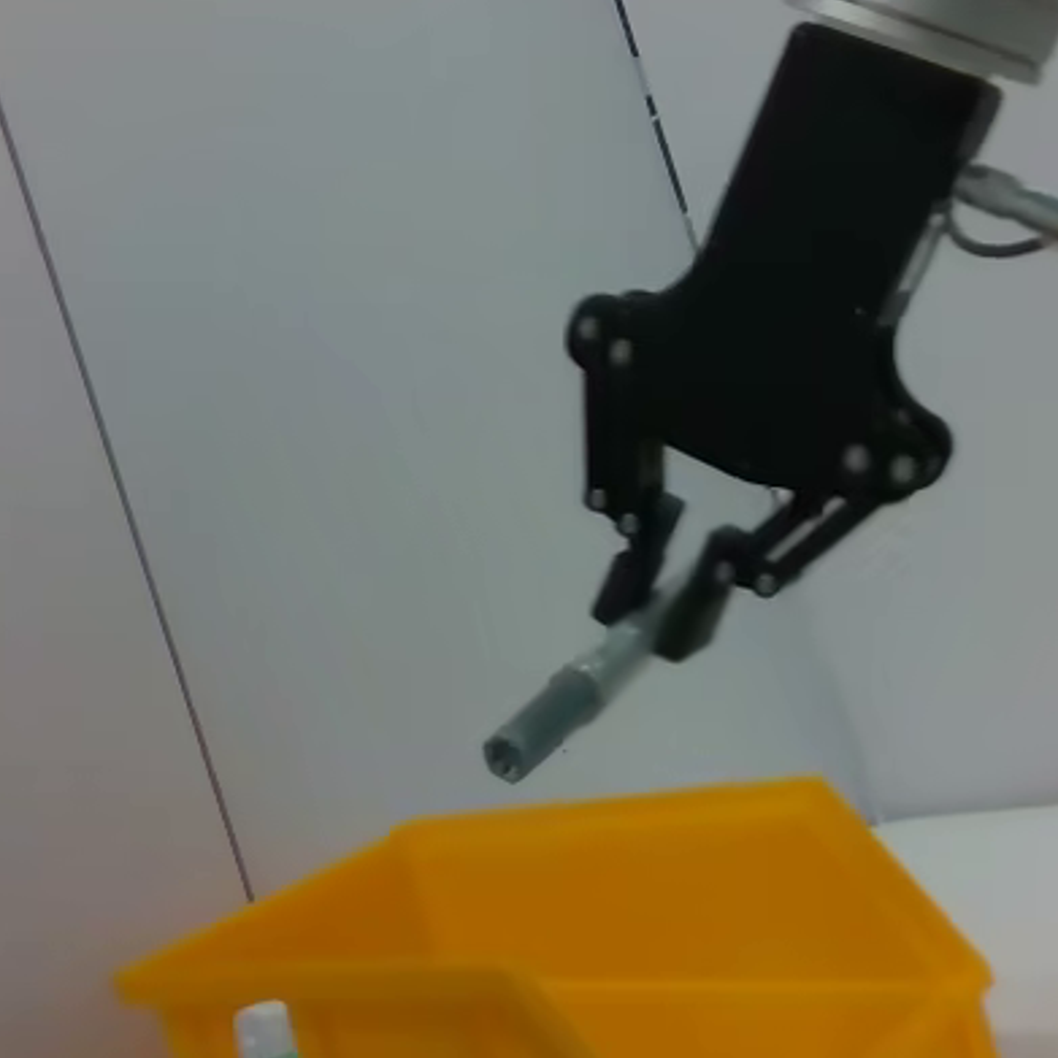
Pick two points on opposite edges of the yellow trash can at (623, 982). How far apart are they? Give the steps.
True size ~ 25.8 cm
Endpoints: (120, 982), (989, 982)
Size in pixels = 989 - 120 = 869 px
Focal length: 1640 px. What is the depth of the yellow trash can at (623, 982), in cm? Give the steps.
Depth = focal length * true size / size in pixels = 1640 * 25.8 / 869 = 48.7 cm
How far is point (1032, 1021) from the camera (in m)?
0.58
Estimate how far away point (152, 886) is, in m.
0.61
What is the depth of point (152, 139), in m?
0.68
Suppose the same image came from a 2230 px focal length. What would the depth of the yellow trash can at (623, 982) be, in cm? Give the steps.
Depth = focal length * true size / size in pixels = 2230 * 25.8 / 869 = 66.2 cm
